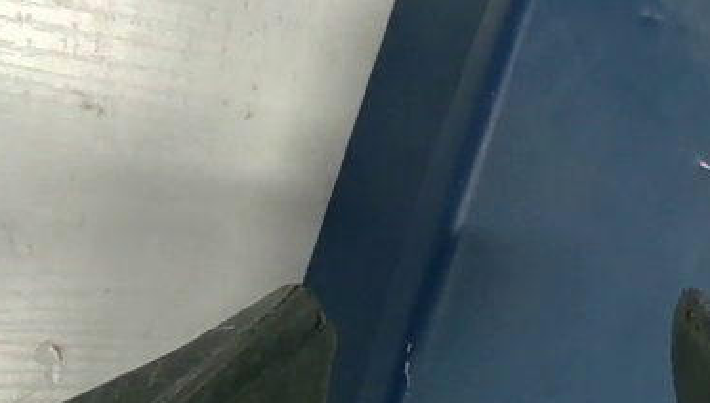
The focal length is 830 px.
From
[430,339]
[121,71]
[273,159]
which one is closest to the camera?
[430,339]

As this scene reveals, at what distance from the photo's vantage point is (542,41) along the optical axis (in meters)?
0.17

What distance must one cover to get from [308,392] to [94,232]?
81mm

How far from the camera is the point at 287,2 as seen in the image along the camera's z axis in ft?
0.69

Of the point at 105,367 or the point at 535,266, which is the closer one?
the point at 535,266

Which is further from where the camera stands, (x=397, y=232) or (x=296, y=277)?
(x=296, y=277)

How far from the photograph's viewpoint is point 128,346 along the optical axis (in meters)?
0.21

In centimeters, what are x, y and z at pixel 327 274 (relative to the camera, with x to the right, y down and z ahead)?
(-0.6, 1.8, 21.5)

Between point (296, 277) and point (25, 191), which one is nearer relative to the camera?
point (25, 191)

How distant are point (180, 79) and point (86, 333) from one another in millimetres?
61

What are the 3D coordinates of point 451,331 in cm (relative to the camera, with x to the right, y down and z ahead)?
(2.1, 2.8, 17.5)

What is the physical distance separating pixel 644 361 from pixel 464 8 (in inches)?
3.74

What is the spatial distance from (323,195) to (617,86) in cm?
8.4

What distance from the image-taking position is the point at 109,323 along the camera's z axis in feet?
0.67

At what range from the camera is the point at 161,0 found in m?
0.20

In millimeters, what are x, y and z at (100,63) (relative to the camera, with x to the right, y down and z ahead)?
(-53, -30, 192)

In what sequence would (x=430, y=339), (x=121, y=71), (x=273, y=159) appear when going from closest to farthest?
(x=430, y=339) → (x=121, y=71) → (x=273, y=159)

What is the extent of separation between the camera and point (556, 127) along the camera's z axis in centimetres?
17.7

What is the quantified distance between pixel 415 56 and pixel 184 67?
54mm

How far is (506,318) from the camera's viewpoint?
17.8 cm

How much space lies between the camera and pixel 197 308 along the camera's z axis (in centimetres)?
21.4

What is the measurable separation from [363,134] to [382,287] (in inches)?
1.83

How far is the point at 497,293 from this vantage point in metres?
0.18
